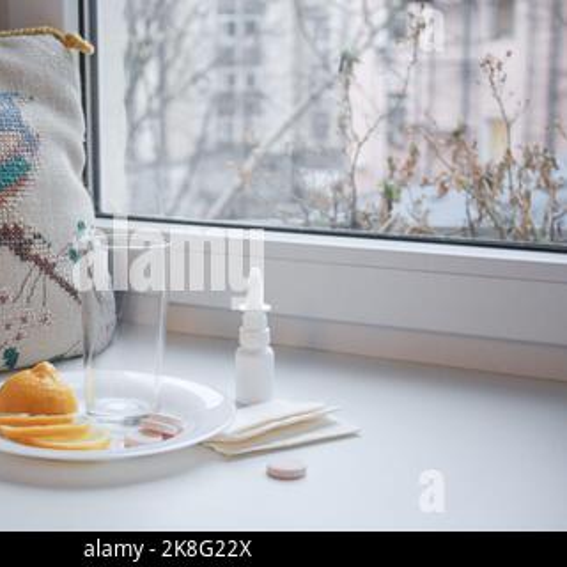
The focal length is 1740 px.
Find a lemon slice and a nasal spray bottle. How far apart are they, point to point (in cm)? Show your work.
Lemon slice: pixel (45, 431), depth ≈ 120.0 cm
Nasal spray bottle: pixel (254, 346), depth ≈ 130.4 cm
Gap in the image plane ≈ 15.9 cm
Depth gap = 130.4 − 120.0 = 10.4 cm
Total distance = √(gap in the image plane² + depth gap²) = √(15.9² + 10.4²) = 19.0 cm
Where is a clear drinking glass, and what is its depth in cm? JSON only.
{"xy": [132, 330], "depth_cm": 124.8}
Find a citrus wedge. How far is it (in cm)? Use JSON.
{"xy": [29, 419], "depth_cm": 121.8}
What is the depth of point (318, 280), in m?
1.478
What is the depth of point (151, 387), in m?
1.256
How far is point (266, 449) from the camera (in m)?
1.213
